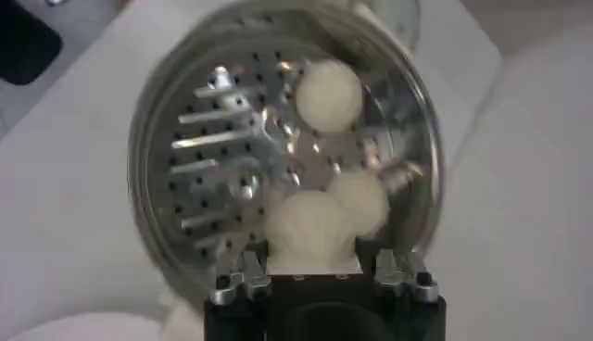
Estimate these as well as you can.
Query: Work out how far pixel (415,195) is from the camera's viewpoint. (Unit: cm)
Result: Approximately 32.9 cm.
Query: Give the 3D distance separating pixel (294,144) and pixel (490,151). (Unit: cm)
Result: Looks like 42.5 cm.
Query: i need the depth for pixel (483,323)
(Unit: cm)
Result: Pixel (483,323) sits about 50.4 cm away.
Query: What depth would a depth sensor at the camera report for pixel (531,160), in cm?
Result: About 48.3 cm.
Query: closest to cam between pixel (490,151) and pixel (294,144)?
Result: Pixel (294,144) is the nearer one.
